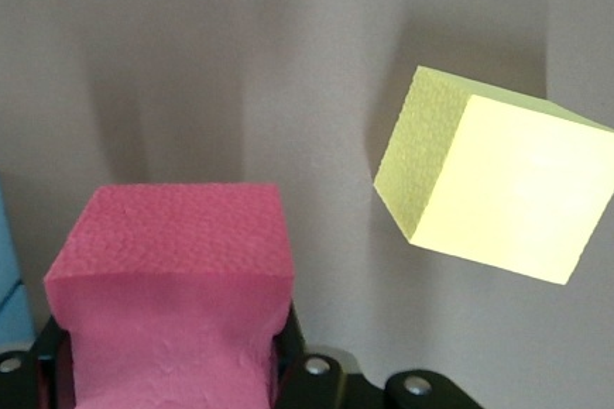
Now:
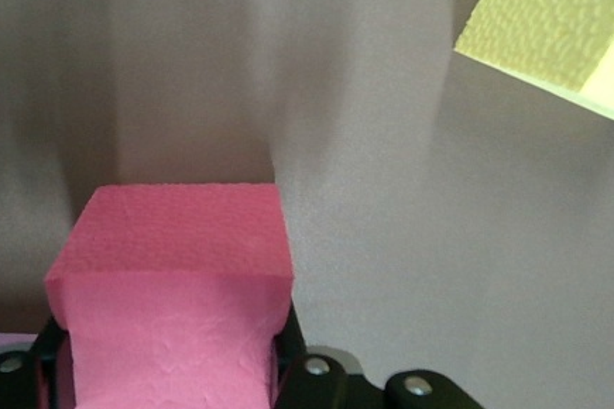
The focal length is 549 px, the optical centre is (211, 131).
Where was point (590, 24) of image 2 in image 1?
[417, 199]
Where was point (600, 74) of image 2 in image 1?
[418, 232]
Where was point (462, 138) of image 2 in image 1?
[389, 238]
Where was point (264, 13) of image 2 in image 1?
[246, 174]
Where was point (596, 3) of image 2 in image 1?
[420, 186]
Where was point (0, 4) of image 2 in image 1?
[84, 184]
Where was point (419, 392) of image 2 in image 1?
on the gripper
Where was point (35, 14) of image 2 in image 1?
hidden
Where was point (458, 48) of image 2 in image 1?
[374, 184]
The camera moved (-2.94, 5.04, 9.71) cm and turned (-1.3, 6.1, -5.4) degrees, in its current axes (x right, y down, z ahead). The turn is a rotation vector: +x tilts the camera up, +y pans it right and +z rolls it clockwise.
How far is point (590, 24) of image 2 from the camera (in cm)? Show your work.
Same point in image 1: (417, 199)
Lens distortion: small
Corrected for the turn = (417, 199) rotated by (1.3, -6.1, 5.4) degrees = (346, 200)
Disparity in x = 346 - 590 = -244 px
Pixels from centre = 346 - 211 = 135 px
Depth = (focal length * move right - pixels from centre * move ahead) / disparity = (549 * (-2.94) - 135 * 9.71) / (-244) = (-1614.06 - 1310.85) / (-244) = -2924.91 / (-244) = 12.0 cm
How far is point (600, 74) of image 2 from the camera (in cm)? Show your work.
Same point in image 1: (418, 232)
Lens distortion: small
Corrected for the turn = (418, 232) rotated by (1.3, -6.1, 5.4) degrees = (344, 232)
Disparity in x = 344 - 600 = -256 px
Pixels from centre = 344 - 211 = 133 px
Depth = (focal length * move right - pixels from centre * move ahead) / disparity = (549 * (-2.94) - 133 * 9.71) / (-256) = (-1614.06 - 1291.43) / (-256) = -2905.49 / (-256) = 11.3 cm
